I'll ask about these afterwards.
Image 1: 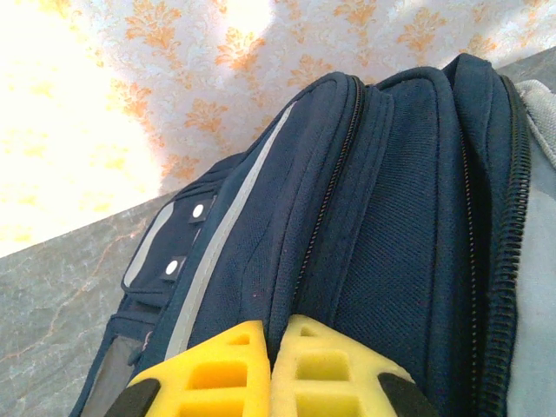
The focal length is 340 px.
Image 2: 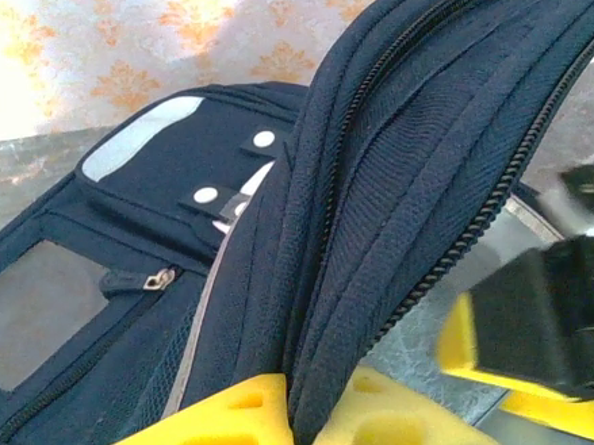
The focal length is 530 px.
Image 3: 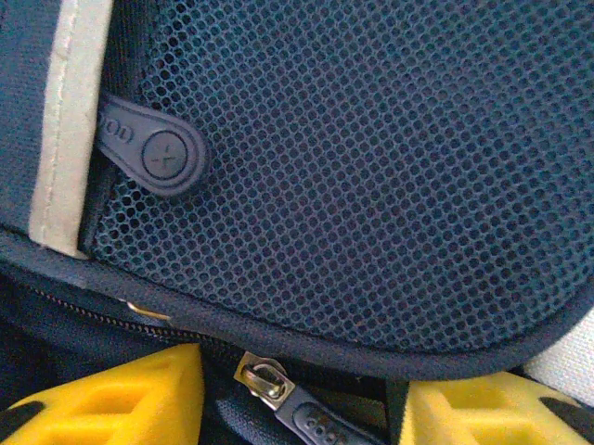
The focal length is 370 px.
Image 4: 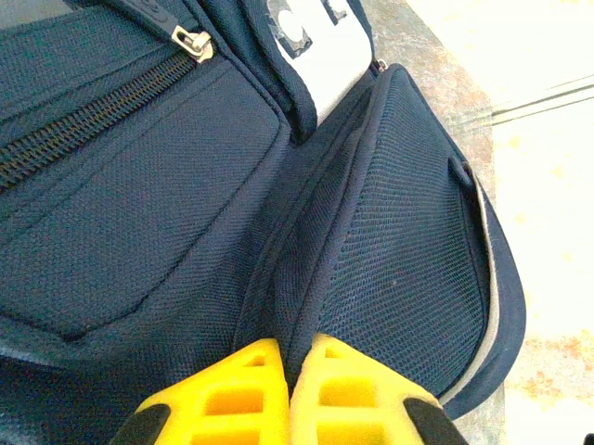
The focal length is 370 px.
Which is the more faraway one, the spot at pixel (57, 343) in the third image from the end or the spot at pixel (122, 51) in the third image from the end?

The spot at pixel (122, 51) in the third image from the end

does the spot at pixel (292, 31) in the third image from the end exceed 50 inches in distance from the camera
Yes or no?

No

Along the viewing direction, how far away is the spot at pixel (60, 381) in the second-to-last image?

About 4.0 inches

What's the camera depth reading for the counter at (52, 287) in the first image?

About 19.3 inches

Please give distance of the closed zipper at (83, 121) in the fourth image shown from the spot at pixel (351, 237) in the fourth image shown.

About 3.3 inches

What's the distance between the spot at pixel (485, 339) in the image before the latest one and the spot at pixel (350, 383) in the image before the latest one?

About 1.4 inches

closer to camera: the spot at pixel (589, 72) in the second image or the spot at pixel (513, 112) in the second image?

The spot at pixel (513, 112) in the second image

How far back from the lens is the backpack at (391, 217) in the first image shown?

About 4.1 inches

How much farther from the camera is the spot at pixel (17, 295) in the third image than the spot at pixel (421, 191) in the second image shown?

1.0 inches

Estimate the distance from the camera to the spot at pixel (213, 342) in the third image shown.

About 3.4 inches

